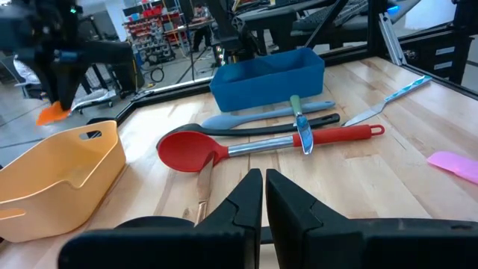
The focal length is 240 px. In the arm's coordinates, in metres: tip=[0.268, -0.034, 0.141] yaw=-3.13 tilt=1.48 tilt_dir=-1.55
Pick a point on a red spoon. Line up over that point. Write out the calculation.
Red spoon: at (184, 148)
Going straight down, the gripper lands: below the image
Offset right in the image ≈ -0.119 m
Offset up in the image ≈ 0.246 m
Image right, in the arm's axes = (cos(yaw), sin(yaw)) = (cos(-3.13), sin(-3.13)) = (-1.000, -0.012)
Image up, in the arm's axes = (-sin(yaw), cos(yaw)) = (0.012, -1.000)
Move = offset right × image right + offset up × image up = -0.119 × (-1.000, -0.012) + 0.246 × (0.012, -1.000) = (0.122, -0.245) m
Target = tip + move = (0.268, -0.034) + (0.122, -0.245) = (0.390, -0.279) m
Length of the move = √(0.122² + (-0.245)²) = 0.274 m
Lined up already (within 0.02 m)? 0.274 ≥ 0.02, so no
